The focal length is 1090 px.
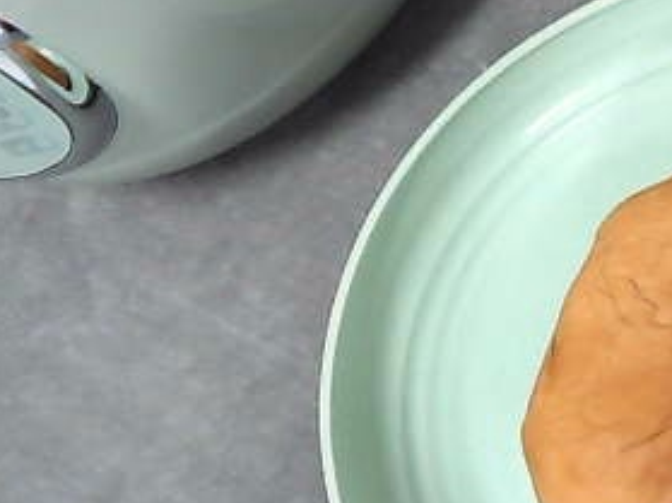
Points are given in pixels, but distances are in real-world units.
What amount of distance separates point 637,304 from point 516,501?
0.072 metres

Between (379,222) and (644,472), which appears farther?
(379,222)

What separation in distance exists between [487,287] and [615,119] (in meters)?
0.055

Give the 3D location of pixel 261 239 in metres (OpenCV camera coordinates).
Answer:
(-0.023, -0.004, 0.337)

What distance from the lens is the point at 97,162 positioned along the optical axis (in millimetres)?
313

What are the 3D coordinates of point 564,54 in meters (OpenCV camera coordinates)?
(0.059, -0.051, 0.284)

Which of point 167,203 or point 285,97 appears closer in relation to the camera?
point 285,97

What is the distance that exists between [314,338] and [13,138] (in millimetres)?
101

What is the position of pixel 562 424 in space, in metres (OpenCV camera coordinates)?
(0.045, 0.034, 0.216)

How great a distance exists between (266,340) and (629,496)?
0.141 meters

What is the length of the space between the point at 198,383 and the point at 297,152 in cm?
7.8

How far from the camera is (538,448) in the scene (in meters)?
0.219

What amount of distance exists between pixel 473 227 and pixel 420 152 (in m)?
0.025

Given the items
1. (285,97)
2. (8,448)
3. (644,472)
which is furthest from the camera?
(8,448)

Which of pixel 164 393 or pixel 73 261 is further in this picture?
pixel 73 261

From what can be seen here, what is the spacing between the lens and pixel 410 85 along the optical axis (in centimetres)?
33.1

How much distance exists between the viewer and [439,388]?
0.284 m

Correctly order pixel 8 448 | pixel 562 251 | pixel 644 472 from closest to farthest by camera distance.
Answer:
pixel 644 472, pixel 562 251, pixel 8 448

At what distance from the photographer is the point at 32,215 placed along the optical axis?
388 millimetres

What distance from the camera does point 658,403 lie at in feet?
0.676

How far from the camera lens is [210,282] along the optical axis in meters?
0.340

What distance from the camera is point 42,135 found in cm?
29.5

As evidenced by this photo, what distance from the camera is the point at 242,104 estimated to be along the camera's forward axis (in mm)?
307
